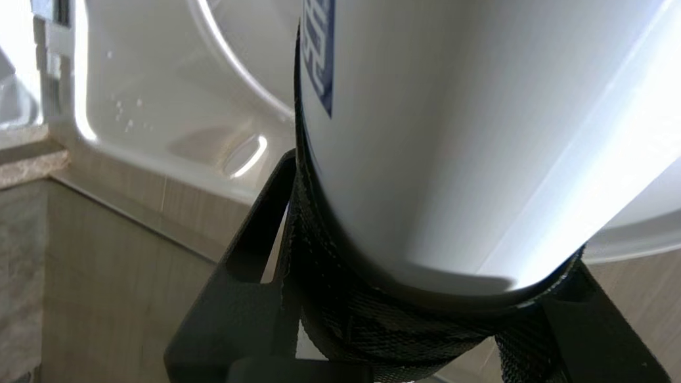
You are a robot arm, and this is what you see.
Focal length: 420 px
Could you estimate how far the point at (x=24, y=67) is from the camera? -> The z-distance from the camera to the point at (x=24, y=67) is 12.7 inches.
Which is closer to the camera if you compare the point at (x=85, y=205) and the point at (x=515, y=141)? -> Of the point at (x=85, y=205) and the point at (x=515, y=141), the one in front from the camera's view is the point at (x=515, y=141).
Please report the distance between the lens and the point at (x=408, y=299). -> The distance between the camera and the point at (x=408, y=299) comes out to 2.9 inches.
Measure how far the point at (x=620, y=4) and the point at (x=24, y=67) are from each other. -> The vector from the point at (x=620, y=4) to the point at (x=24, y=67) has a length of 15.6 inches.
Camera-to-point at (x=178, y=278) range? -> The z-distance from the camera to the point at (x=178, y=278) is 30.0 inches.
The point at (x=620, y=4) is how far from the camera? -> The camera sees the point at (x=620, y=4) at a depth of 1.6 inches.
